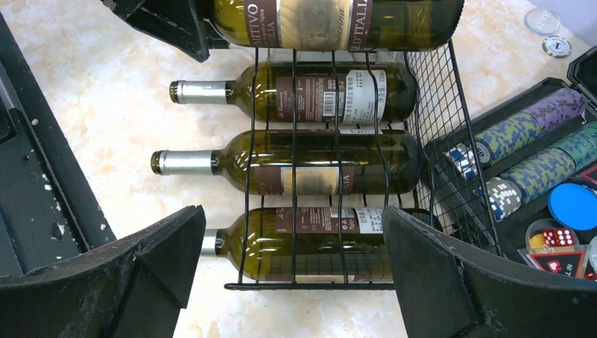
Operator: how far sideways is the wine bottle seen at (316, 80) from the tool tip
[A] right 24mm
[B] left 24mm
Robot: [A]
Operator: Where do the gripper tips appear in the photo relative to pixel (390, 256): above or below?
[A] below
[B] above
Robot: [B]
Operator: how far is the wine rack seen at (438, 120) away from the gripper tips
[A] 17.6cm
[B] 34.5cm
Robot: [B]
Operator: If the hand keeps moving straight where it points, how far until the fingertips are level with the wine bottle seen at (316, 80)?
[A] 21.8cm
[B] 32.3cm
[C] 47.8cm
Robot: [A]
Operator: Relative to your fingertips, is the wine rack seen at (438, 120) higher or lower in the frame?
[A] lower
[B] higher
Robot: [B]
